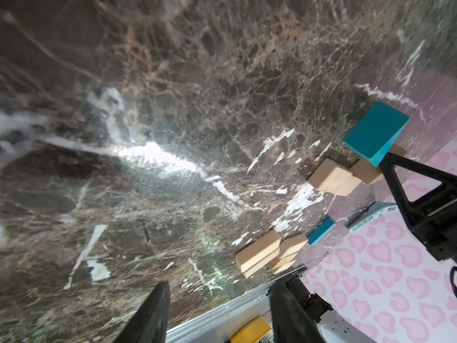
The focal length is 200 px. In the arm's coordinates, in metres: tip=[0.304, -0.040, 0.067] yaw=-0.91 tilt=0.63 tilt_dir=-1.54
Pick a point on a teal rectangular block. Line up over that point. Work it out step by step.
Teal rectangular block: pixel (377, 130)
Going straight down, the gripper lands at: (175, 206)
Offset right in the picture ≈ 0.179 m
Offset up in the picture ≈ 0.003 m
Picture right, in the arm's axes = (cos(yaw), sin(yaw)) = (cos(-0.91), sin(-0.91)) = (0.614, -0.790)
Picture up, in the arm's axes = (-sin(yaw), cos(yaw)) = (0.790, 0.614)
Move = offset right × picture right + offset up × picture up = 0.179 × (0.614, -0.790) + 0.003 × (0.790, 0.614) = (0.112, -0.140) m
Target = tip + move = (0.304, -0.040) + (0.112, -0.140) = (0.416, -0.180) m
Length of the move = √(0.112² + (-0.140)²) = 0.179 m
Lined up already (within 0.02 m)? 0.179 ≥ 0.02, so no
